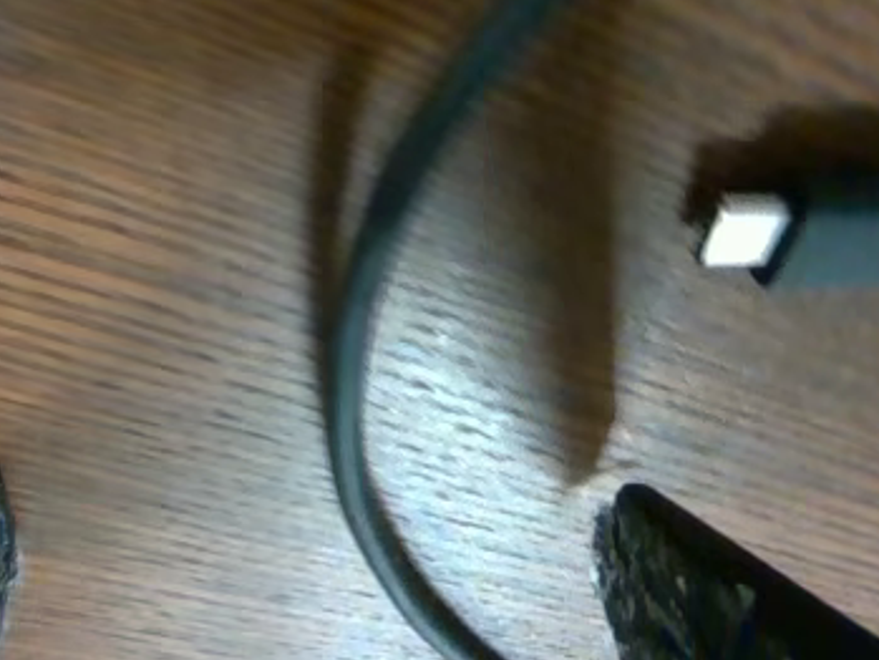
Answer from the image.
| fingertip move to the black USB plug | Right by 0.054 metres, then up by 0.038 metres, then forward by 0.000 metres. |
